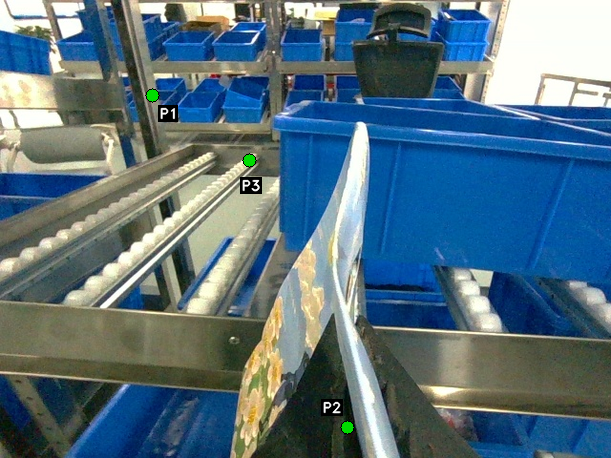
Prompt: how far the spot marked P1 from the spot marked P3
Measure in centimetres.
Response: 32.7 centimetres.

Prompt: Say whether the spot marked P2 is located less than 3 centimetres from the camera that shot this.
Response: No.

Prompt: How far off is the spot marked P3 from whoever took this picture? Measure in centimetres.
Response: 120.2 centimetres.

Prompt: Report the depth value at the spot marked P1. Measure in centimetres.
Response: 107.8 centimetres.

